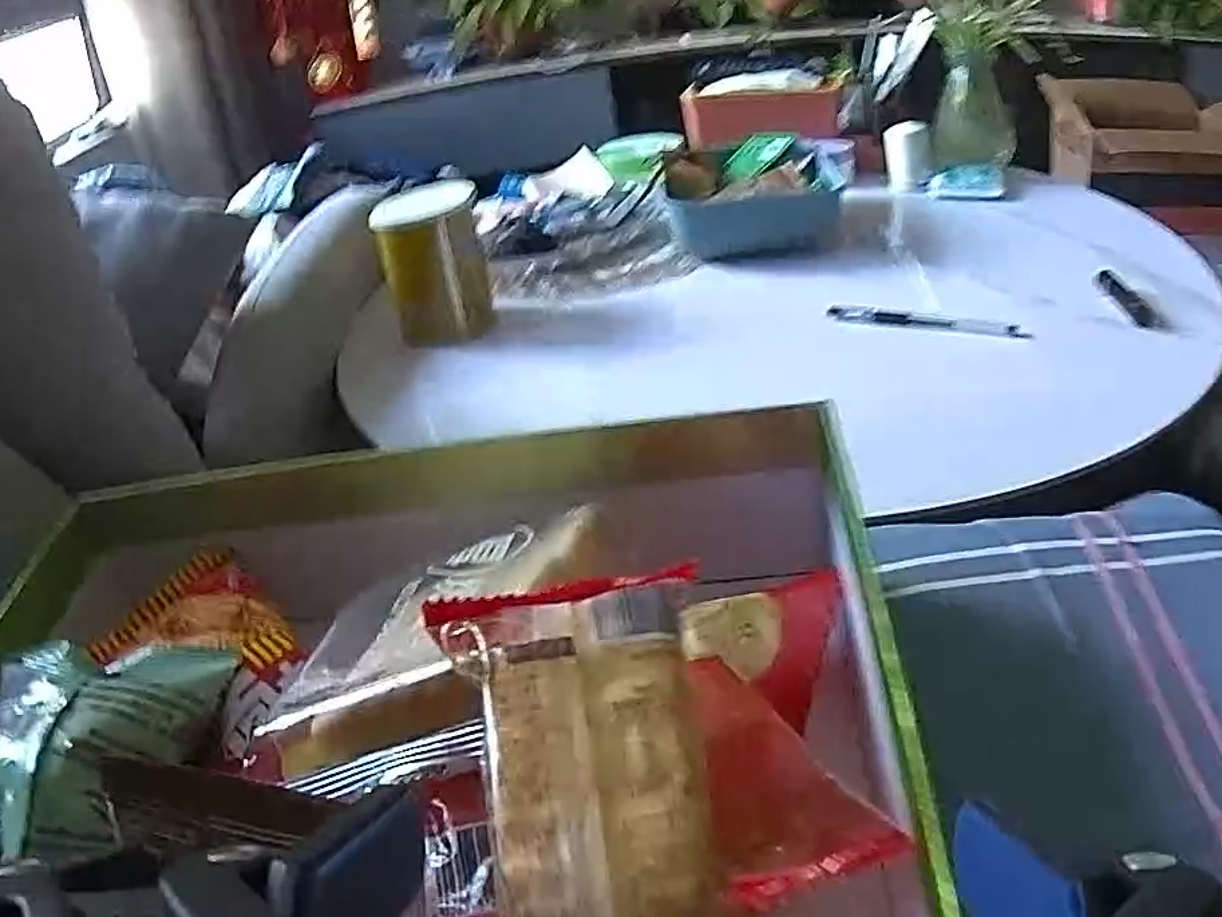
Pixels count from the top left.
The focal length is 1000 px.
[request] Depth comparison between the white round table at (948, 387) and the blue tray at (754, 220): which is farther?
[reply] blue tray
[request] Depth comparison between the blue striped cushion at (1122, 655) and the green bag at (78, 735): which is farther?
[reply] blue striped cushion
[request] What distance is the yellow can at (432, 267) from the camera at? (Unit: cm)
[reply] 72.2
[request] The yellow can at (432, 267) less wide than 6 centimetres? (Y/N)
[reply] N.
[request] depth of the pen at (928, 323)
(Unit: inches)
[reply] 26.7
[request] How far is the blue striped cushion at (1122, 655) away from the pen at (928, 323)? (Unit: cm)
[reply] 44.7
